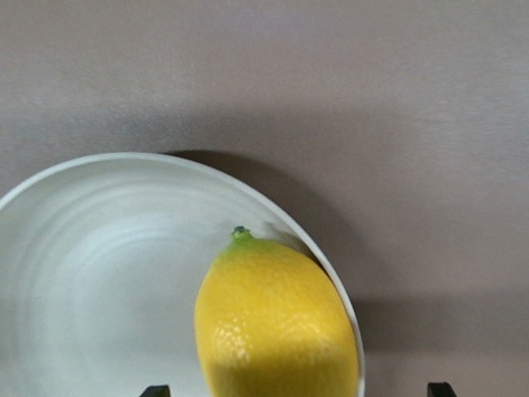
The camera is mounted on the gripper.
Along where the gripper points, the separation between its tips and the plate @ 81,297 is 6 centimetres.
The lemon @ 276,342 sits 2 centimetres from the gripper's fingertips.
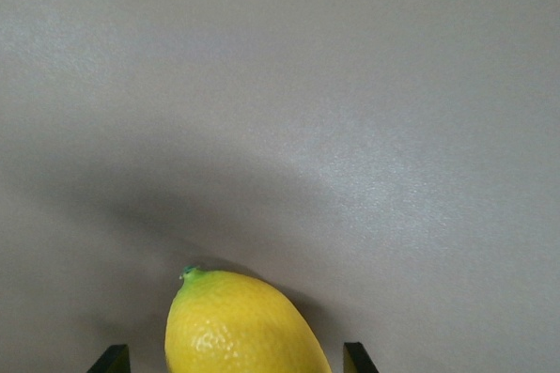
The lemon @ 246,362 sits 3 centimetres from the gripper's fingertips.
